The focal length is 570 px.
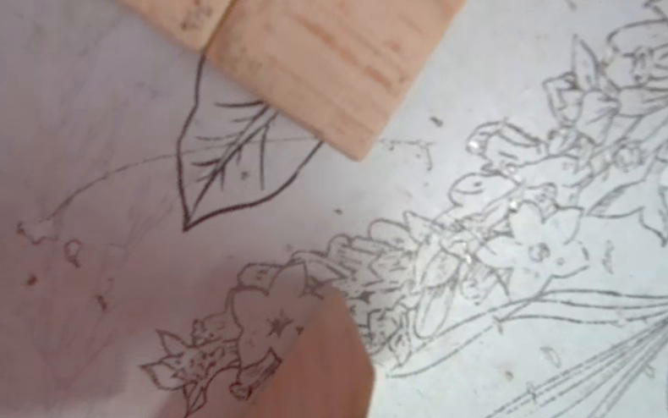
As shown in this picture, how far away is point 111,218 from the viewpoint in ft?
0.329

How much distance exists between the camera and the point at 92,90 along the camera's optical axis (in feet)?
0.305

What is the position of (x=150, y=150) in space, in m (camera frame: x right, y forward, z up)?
(-0.033, 0.098, 0.010)

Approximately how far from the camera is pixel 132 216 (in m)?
0.101

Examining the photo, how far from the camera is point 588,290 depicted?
0.125 m

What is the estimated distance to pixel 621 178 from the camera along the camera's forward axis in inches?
4.63

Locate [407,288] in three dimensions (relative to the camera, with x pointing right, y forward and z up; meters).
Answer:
(0.014, 0.116, -0.015)

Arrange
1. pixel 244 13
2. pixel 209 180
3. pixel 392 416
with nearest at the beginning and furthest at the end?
pixel 244 13
pixel 209 180
pixel 392 416

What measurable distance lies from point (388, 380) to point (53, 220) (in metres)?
0.072

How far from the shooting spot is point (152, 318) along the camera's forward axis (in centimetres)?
10.8

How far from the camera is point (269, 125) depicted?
10.0 cm

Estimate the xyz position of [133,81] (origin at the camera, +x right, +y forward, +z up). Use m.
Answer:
(-0.034, 0.094, 0.020)

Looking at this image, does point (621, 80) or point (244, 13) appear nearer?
point (244, 13)

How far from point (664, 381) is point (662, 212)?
39mm

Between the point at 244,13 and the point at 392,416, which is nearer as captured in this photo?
the point at 244,13

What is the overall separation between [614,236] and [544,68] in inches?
1.50

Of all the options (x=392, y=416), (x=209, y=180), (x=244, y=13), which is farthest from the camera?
(x=392, y=416)

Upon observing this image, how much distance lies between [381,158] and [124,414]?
69mm

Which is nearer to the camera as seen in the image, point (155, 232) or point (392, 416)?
point (155, 232)

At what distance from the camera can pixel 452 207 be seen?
11.3cm

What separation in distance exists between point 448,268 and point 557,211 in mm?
25

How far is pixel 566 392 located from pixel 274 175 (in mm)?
82

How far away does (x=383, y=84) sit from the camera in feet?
0.286
